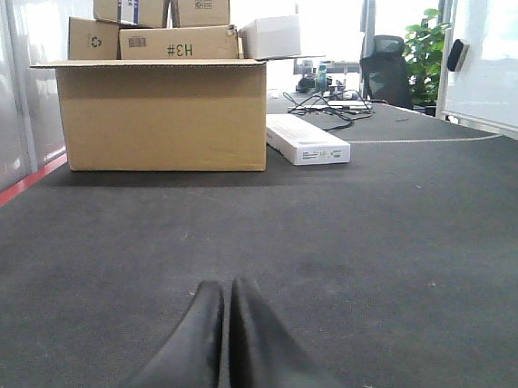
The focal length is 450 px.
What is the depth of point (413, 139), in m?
1.372
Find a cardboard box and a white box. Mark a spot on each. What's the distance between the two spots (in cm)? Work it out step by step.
Cardboard box: pixel (137, 115), depth ≈ 97.6 cm
White box: pixel (305, 144), depth ≈ 108.1 cm
Difference across the image ≈ 38.5 cm
Depth difference = 108.1 - 97.6 = 10.5 cm
Straight-line distance = √(difference across the image² + depth difference²) = √(38.5² + 10.5²) = 39.9 cm
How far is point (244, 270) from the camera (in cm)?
55.5
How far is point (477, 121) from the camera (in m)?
1.561
